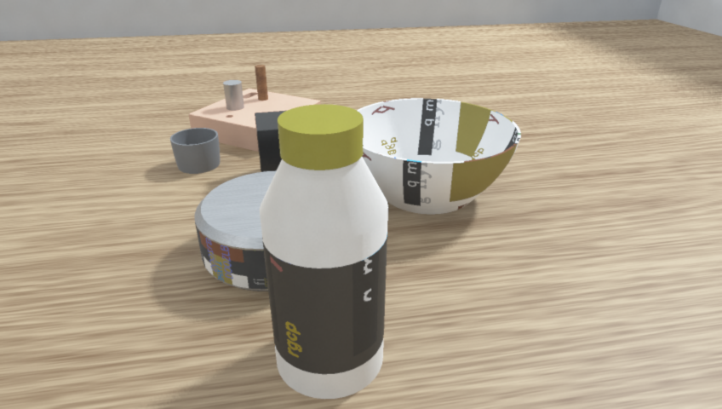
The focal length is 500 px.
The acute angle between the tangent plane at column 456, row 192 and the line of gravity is 28 deg.
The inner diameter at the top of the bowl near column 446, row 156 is 117 mm.
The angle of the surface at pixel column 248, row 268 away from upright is 0 deg.
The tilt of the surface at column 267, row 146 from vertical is 0 deg.
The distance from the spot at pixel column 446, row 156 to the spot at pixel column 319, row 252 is 244 mm.
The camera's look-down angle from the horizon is 30 deg.
